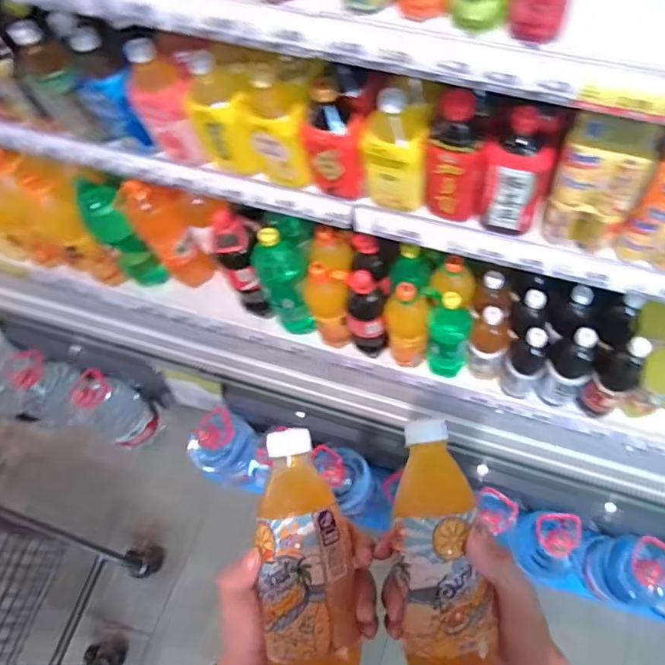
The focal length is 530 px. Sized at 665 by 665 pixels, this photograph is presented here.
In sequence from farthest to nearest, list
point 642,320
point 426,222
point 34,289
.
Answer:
point 34,289
point 642,320
point 426,222

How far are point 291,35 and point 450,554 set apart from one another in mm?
611

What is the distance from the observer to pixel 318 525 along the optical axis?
0.35 metres

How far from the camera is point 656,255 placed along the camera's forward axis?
753mm

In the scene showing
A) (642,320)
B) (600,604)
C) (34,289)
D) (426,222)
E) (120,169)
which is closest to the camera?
(426,222)

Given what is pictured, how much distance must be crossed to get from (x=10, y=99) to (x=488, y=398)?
1057mm

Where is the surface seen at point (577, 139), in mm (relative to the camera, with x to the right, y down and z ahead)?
(321, -249, 671)

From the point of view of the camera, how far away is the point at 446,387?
117.7 centimetres

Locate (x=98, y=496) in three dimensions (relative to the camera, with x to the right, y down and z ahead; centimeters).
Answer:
(-67.4, 49.4, 163.8)

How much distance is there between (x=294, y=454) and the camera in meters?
0.37

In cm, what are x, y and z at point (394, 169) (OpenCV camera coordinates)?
(10.1, -24.6, 82.7)

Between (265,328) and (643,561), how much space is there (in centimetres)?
99.4

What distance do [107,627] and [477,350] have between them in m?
1.27

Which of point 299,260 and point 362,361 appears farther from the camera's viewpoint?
point 362,361

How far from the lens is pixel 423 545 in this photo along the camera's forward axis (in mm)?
329

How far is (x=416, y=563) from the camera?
32.9cm

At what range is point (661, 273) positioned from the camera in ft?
2.52

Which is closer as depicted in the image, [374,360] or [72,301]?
[374,360]

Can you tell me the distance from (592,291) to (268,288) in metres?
0.65

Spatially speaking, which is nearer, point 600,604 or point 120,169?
point 120,169

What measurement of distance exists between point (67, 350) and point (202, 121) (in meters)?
0.99

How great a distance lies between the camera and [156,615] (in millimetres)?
1563

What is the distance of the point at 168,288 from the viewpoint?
1446 millimetres
